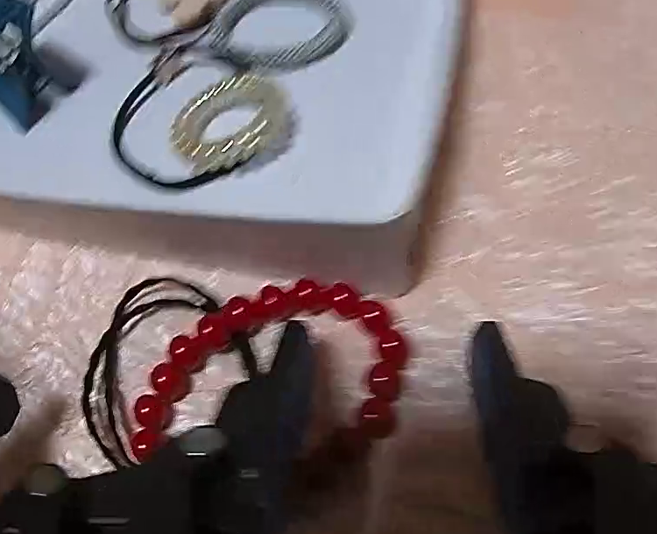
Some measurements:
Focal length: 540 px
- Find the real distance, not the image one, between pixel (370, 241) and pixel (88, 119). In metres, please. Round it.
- 0.14 metres
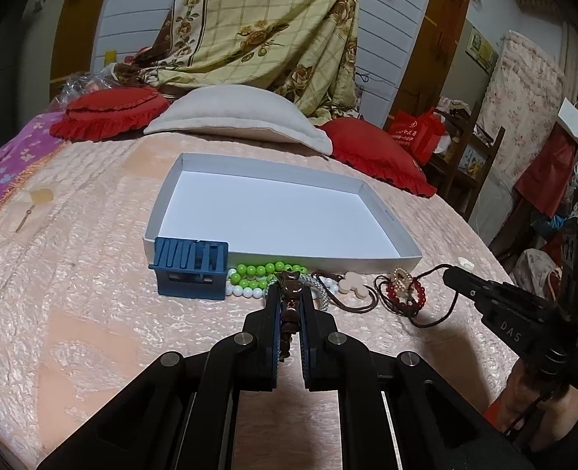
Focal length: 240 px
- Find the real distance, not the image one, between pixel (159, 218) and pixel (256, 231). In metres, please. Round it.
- 0.12 metres
